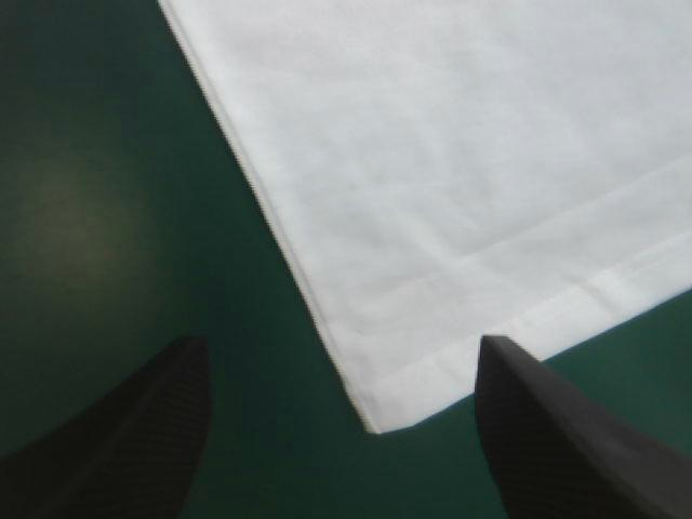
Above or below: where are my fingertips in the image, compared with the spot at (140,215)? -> Below.
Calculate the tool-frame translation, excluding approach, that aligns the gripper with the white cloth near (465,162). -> 4.5 cm right, 2.6 cm up.
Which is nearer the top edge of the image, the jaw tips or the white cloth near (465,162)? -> The white cloth near (465,162).
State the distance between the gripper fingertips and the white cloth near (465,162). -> Roughly 10.6 cm.
